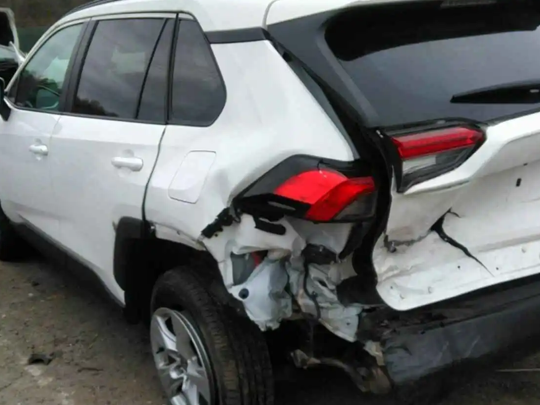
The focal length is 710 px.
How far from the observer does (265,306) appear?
8.38ft

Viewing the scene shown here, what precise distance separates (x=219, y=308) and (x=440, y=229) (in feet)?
3.10

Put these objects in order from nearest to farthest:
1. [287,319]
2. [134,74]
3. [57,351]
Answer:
[287,319], [134,74], [57,351]

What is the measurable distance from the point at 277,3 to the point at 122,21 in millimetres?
1254

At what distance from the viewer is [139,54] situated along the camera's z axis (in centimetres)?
337

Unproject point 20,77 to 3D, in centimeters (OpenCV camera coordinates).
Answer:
(-160, -80, 467)

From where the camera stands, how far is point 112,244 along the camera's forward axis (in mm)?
3395

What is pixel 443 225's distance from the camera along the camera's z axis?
7.98ft

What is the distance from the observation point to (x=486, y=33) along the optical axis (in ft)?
9.11

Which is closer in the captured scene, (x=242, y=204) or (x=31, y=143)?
(x=242, y=204)

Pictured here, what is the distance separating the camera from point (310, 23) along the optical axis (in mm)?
2465

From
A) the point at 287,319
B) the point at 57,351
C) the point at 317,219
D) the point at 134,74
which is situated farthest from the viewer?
the point at 57,351

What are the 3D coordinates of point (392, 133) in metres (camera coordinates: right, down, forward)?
(0.39, -0.22, 2.24)

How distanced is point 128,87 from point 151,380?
4.91ft

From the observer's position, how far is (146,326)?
4227 millimetres

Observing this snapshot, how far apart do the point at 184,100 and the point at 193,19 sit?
0.34m

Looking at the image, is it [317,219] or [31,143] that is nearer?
[317,219]

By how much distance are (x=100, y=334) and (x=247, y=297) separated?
1.96 metres

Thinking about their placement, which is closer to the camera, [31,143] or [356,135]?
[356,135]

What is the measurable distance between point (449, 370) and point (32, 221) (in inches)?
118

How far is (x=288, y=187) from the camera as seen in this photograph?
230 cm

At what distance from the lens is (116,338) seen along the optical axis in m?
4.16

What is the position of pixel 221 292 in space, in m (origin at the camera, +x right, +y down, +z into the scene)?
(-0.19, 0.36, 2.80)
